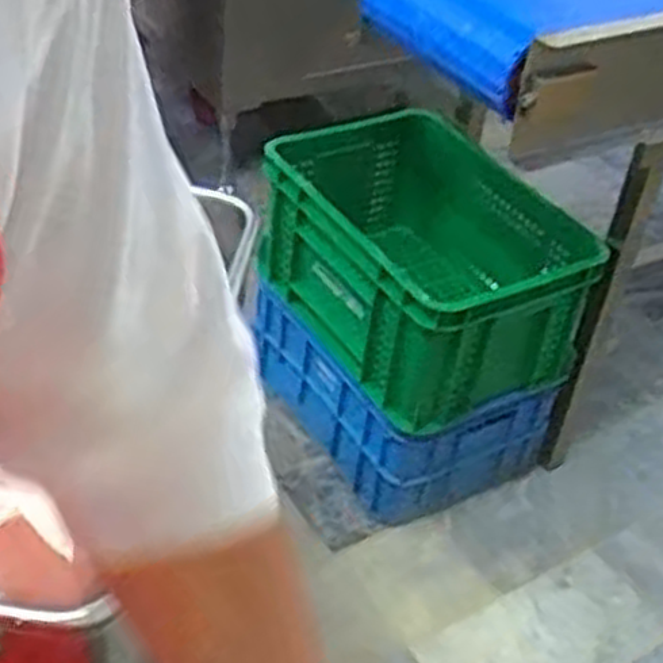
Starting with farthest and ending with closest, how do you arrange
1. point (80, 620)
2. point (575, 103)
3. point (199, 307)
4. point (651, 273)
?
point (651, 273)
point (575, 103)
point (80, 620)
point (199, 307)

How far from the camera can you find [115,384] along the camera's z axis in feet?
1.256

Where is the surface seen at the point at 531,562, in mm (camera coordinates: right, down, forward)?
(331, 383, 1727)

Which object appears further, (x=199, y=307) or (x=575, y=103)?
(x=575, y=103)

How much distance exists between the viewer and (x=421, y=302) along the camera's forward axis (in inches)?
58.02

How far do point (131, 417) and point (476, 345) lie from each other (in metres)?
1.164

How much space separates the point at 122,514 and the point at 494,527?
1432mm

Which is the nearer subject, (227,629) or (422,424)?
(227,629)

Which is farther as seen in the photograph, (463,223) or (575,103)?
(463,223)

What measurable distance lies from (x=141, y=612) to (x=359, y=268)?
1167 millimetres

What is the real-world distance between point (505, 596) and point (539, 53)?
2.764 feet

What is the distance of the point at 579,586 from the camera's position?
65.95 inches

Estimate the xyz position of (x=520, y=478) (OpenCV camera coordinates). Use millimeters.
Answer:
(340, 265, 1879)

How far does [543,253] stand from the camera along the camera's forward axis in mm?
1739

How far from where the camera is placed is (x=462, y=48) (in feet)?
4.572

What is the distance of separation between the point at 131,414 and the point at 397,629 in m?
1.298

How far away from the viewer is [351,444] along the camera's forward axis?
174.6 centimetres

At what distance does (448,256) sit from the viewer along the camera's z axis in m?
1.916

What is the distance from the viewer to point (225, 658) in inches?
17.92

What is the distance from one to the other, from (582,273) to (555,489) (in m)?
0.492

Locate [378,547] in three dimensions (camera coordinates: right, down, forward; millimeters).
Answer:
(78, 359, 1735)

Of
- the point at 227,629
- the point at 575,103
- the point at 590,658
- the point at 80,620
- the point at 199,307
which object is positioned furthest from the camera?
the point at 590,658

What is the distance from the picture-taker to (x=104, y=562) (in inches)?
17.77
